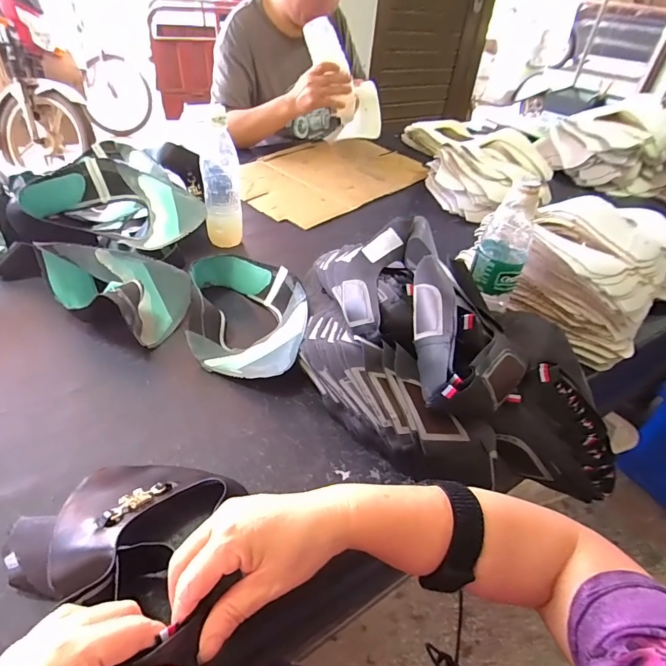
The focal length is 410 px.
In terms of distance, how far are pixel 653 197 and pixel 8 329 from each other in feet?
5.094

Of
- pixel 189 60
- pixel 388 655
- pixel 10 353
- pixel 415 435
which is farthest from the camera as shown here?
pixel 189 60

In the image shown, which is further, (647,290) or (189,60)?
(189,60)

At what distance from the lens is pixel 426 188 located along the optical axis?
3.458 feet

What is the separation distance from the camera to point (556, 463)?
0.438 metres

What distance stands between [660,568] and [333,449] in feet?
3.882

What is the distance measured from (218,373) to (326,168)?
742 millimetres

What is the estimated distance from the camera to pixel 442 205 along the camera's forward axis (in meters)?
0.966

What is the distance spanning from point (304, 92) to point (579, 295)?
2.517ft

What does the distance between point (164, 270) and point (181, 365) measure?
0.494 feet

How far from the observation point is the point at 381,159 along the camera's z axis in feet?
3.769

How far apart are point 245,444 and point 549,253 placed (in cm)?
47.6

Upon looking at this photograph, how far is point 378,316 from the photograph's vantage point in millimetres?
450

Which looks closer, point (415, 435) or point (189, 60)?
point (415, 435)

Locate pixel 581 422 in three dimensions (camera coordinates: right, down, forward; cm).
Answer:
(27.1, 9.8, 44.3)

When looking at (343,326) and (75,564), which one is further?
(343,326)

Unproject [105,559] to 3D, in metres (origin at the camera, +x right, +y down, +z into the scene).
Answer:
(-0.172, 0.172, 0.307)

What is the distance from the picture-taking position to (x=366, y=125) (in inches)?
43.01

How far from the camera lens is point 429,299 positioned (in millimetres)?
433

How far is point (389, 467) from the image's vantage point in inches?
17.12

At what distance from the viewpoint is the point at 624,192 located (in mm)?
1085

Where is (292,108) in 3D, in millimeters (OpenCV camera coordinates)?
(-99, -549, 992)

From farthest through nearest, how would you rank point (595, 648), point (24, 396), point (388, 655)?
1. point (388, 655)
2. point (24, 396)
3. point (595, 648)
